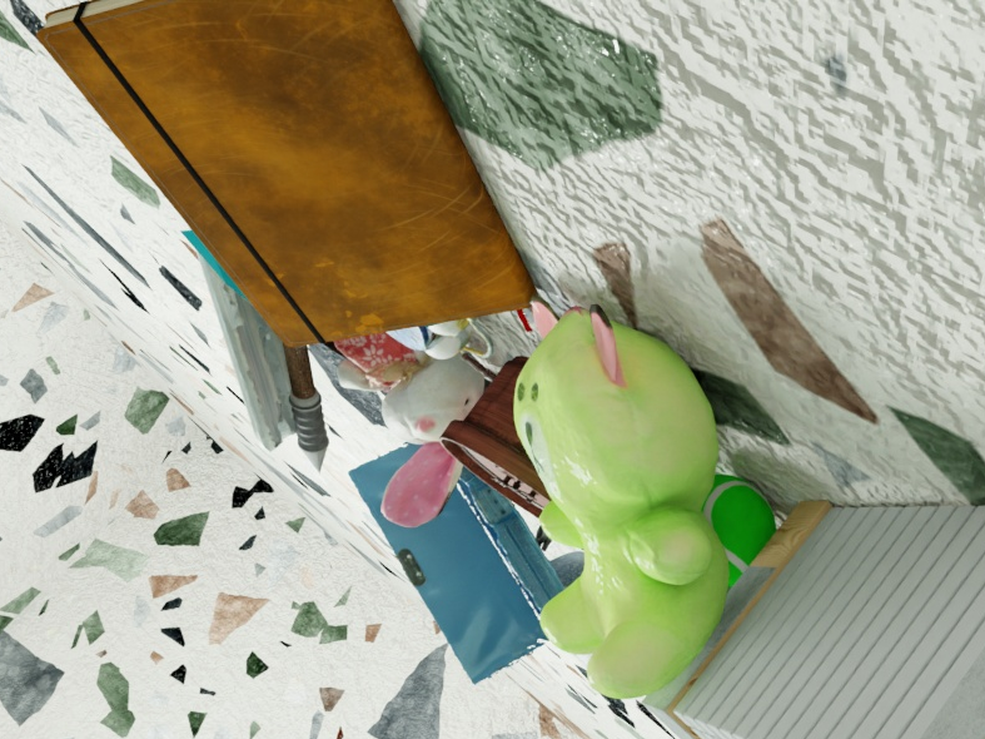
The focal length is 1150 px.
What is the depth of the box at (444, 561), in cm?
98.7
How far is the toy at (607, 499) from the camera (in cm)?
59.9
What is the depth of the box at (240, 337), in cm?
85.2
